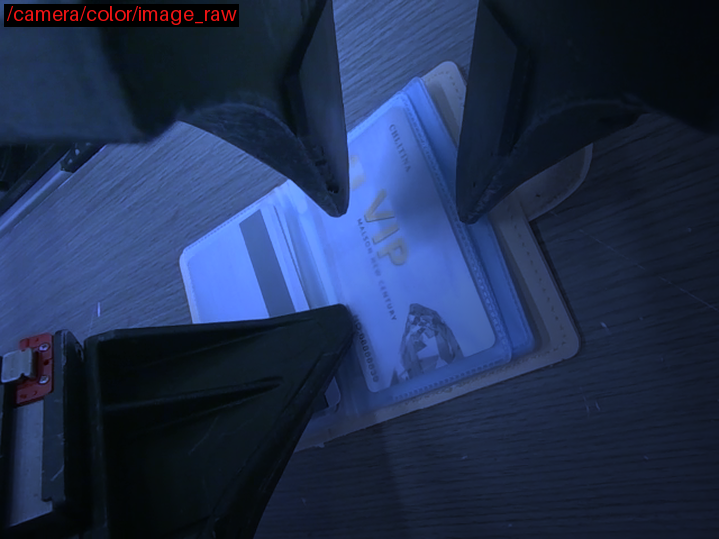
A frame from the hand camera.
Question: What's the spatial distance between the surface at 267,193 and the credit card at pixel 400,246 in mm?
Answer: About 79 mm.

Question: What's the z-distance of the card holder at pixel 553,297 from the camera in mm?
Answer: About 135 mm.

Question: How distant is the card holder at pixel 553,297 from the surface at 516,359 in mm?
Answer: About 22 mm.

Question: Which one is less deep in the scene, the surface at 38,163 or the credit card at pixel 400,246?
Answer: The credit card at pixel 400,246.

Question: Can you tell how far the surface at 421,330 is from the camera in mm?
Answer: About 157 mm.

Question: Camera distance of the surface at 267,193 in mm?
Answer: About 216 mm.

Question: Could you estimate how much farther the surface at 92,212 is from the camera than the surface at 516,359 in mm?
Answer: About 173 mm.

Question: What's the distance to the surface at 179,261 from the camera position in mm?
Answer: About 254 mm.

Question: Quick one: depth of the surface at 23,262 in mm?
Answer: About 378 mm.

